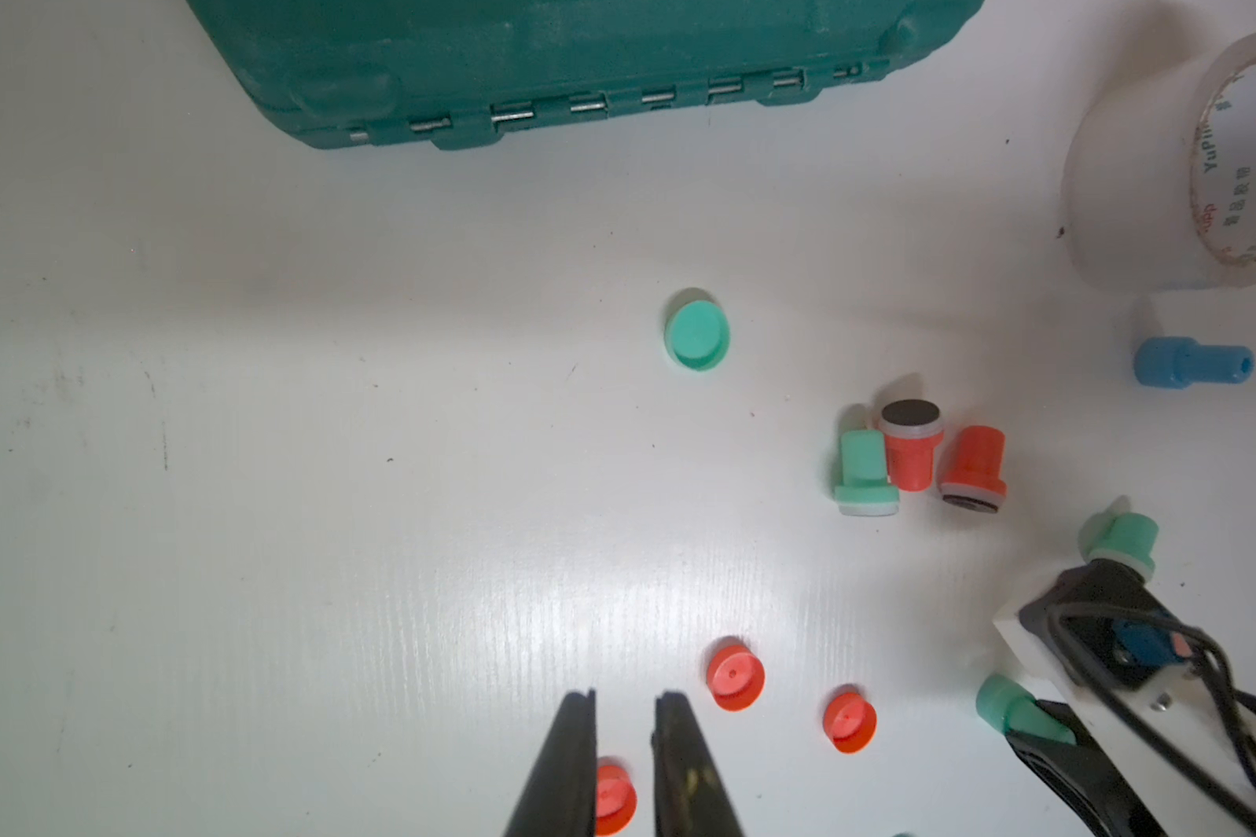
Q: In a mirror-image copy of the picture, is the tape roll farther right than the red cap near (736, 673)?
A: No
Q: Slicing the image top to bottom at a point between the red cap near (736, 673) and the tape roll, would the red cap near (736, 673) be in the left or right half?
A: Left
Q: In a y-up frame laid over the photo, is the y component of the offset vector from the small green cap near (699, 323) toward the red cap near (736, 673) positive or negative?
A: Negative
